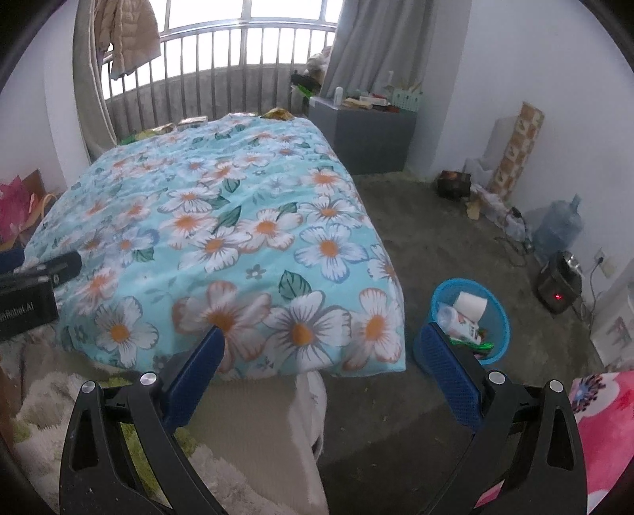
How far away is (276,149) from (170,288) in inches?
11.66

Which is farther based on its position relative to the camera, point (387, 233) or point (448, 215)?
point (448, 215)

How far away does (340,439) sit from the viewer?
491 mm

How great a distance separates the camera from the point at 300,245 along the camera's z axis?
8.89 inches

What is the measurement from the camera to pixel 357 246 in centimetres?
23.6

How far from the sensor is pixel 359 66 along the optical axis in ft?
3.730

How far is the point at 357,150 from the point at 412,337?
101.8cm

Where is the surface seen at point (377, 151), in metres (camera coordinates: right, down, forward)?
(0.318, -0.643, 1.303)

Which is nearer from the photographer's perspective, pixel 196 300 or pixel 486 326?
pixel 196 300

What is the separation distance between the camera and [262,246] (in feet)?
0.716

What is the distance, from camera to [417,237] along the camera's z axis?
41.33 inches

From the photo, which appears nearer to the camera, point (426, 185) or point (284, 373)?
point (284, 373)

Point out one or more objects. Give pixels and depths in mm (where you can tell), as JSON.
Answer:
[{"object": "small black heater", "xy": [556, 283]}, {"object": "grey cabinet", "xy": [364, 134], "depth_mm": 1185}, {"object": "blue trash basket", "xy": [498, 342], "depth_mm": 505}, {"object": "water bottle", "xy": [559, 229]}]

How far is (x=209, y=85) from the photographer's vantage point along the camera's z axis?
1.650m

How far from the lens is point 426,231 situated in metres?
1.087

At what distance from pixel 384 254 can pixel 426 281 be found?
28.41 inches

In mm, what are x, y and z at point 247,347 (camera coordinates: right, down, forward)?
(-55, 62, 163)

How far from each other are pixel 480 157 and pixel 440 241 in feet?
3.424
